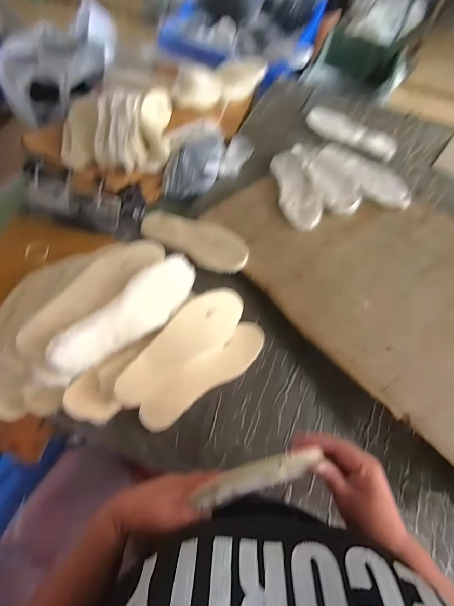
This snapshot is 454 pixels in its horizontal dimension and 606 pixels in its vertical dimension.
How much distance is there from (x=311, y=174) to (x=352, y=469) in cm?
68.5

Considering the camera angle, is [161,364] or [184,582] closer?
[184,582]

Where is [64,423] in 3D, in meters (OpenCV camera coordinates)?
(-0.307, 0.227, 0.565)

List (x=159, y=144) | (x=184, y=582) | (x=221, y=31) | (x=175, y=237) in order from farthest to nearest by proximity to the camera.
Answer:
(x=221, y=31) > (x=159, y=144) > (x=175, y=237) > (x=184, y=582)

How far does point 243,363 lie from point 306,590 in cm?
39.5

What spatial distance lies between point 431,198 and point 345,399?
1.993 ft

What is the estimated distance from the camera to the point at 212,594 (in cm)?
21.2

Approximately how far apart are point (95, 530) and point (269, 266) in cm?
52.7

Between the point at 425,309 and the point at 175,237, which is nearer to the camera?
the point at 425,309

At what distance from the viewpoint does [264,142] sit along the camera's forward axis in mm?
869

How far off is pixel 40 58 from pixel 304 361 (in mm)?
1363

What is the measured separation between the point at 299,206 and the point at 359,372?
16.31 inches

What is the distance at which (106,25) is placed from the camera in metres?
1.004

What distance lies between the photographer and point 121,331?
49.3cm

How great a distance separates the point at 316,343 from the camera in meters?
0.579

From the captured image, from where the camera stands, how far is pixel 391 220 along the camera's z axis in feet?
2.286

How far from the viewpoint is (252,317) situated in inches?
25.67

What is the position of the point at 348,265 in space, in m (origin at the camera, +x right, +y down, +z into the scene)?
(0.263, -0.081, 0.649)

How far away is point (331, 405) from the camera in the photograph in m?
0.589

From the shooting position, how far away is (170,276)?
21.11 inches

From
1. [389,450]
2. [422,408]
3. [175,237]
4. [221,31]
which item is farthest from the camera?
[221,31]

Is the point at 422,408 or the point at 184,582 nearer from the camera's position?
the point at 184,582

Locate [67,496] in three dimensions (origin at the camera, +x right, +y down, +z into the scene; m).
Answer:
(-0.503, 0.608, 0.942)
